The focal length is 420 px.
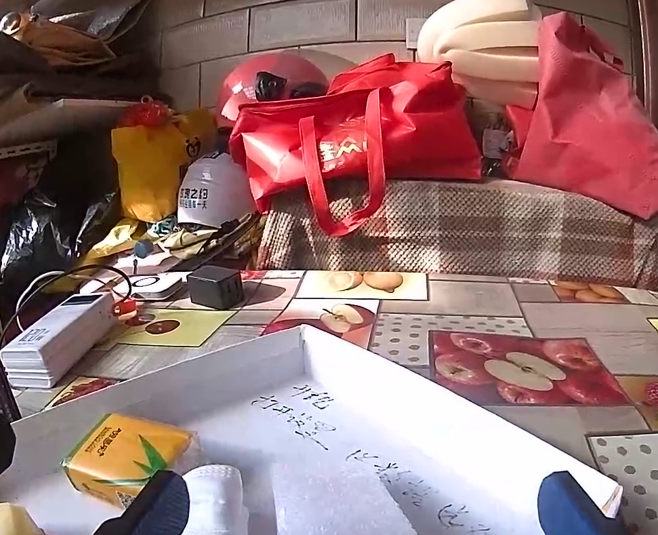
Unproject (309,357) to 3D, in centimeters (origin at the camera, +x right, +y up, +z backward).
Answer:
(-1.5, -6.8, -31.2)

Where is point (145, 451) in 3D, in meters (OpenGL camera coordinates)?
(-0.098, -0.091, -0.188)

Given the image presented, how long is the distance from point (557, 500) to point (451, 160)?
2.028 ft

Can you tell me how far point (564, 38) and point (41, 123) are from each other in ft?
3.341

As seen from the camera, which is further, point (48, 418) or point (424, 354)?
point (424, 354)

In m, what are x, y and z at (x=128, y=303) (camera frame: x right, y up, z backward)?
(-0.249, -0.034, -0.476)

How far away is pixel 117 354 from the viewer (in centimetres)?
37.7

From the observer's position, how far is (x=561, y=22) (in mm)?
508

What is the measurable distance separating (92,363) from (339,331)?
0.252 metres

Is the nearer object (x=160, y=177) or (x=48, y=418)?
(x=48, y=418)

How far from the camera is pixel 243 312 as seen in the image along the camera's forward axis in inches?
18.37

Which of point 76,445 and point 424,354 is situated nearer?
point 76,445

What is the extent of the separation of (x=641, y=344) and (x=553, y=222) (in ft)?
0.940

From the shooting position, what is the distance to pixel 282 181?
664 mm

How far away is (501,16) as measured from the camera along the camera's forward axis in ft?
1.908

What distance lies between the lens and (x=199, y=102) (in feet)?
3.392

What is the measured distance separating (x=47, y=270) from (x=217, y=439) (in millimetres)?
848

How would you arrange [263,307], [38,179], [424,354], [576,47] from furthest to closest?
[38,179]
[576,47]
[263,307]
[424,354]

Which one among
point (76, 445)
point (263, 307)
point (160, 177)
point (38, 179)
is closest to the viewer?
point (76, 445)

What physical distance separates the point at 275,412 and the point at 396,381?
8.8 cm

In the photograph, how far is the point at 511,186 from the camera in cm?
62.0

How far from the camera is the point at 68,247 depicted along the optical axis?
0.827 metres

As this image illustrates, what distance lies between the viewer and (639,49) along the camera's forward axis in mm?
631
